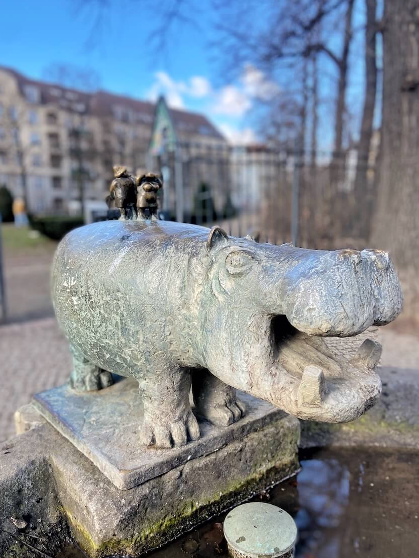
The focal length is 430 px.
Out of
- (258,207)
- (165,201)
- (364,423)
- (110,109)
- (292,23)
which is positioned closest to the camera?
(364,423)

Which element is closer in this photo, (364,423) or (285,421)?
(285,421)

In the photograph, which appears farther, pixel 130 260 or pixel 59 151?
pixel 59 151

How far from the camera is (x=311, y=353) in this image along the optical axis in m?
1.50

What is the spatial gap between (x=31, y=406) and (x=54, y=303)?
741 mm

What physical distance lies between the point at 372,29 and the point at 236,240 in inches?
442

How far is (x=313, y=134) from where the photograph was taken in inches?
565

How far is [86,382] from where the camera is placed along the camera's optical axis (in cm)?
225

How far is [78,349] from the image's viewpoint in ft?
6.74

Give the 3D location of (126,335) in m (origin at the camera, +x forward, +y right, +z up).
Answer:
(1.67, -0.32, -0.22)

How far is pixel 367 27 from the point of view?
10566 mm

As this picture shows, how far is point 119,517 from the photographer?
1.64m

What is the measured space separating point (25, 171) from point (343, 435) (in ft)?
119

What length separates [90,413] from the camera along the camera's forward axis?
2.05 metres

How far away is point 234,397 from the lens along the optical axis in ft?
6.67

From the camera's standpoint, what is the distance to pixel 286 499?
2.09 m

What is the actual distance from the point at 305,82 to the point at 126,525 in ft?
47.8

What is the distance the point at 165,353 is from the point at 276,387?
49 centimetres

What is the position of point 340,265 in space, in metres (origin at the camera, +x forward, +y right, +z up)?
(1.15, 0.35, 0.03)

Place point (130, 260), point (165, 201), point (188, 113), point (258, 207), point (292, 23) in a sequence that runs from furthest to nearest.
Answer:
1. point (188, 113)
2. point (258, 207)
3. point (292, 23)
4. point (165, 201)
5. point (130, 260)

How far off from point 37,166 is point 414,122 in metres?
34.9

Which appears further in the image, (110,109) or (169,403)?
(110,109)

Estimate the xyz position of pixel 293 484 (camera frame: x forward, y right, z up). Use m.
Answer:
(2.21, 0.43, -1.06)
